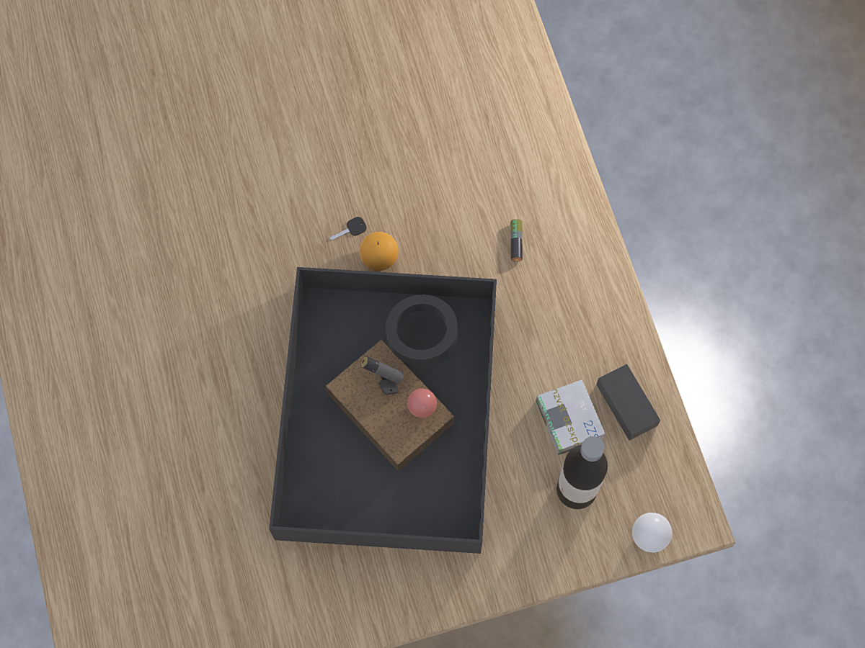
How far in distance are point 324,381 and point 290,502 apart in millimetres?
192

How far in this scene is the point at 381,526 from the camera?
6.954ft

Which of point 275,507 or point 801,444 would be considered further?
point 801,444

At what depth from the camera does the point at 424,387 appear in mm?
2152

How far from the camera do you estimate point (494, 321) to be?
2.23 meters

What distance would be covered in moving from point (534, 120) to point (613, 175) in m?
0.92

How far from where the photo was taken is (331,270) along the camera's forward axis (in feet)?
7.16

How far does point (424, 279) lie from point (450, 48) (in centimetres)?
44.5

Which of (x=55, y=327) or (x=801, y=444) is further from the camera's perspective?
(x=801, y=444)

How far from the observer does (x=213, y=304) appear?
2244 millimetres

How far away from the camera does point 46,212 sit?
90.47 inches

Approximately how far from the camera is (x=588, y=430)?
84.39 inches

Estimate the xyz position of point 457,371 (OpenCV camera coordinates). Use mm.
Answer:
(38, 71, 2203)

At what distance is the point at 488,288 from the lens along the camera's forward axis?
2.20 metres

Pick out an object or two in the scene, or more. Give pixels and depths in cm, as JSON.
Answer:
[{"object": "box", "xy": [388, 410], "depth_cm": 214.0}, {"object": "battery", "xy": [382, 369], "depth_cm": 212.2}]

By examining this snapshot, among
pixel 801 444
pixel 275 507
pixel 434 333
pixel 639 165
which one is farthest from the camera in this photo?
pixel 639 165

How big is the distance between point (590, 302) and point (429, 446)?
13.33 inches

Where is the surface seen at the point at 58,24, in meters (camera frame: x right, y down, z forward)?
(-0.622, -0.498, 2.418)
